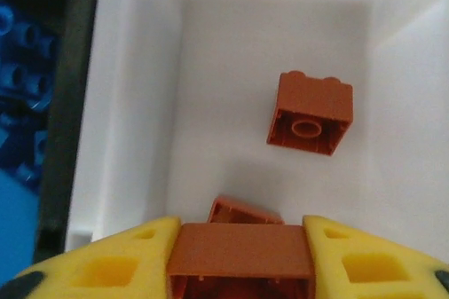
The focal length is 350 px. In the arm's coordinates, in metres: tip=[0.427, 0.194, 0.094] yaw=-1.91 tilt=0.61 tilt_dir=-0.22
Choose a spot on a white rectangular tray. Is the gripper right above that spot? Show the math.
White rectangular tray: pixel (419, 20)
Spot straight below the gripper: (235, 235)
Gap right in the picture ~ 0.067 m
Gap up in the picture ~ 0.070 m
Picture right, in the arm's axes = (cos(yaw), sin(yaw)) = (cos(-1.91), sin(-1.91)) = (-0.333, -0.943)
Picture up, in the arm's axes = (-sin(yaw), cos(yaw)) = (0.943, -0.333)
Move = gap right * picture right + gap up * picture up = 0.067 * (-0.333, -0.943) + 0.070 * (0.943, -0.333) = (0.044, -0.086) m
Target = tip + move = (0.427, 0.194) + (0.044, -0.086) = (0.471, 0.108) m
Distance to move = sqrt(0.044**2 + (-0.086)**2) = 0.097 m
Lined up (within 0.02 m)? 0.097 >= 0.02, so no
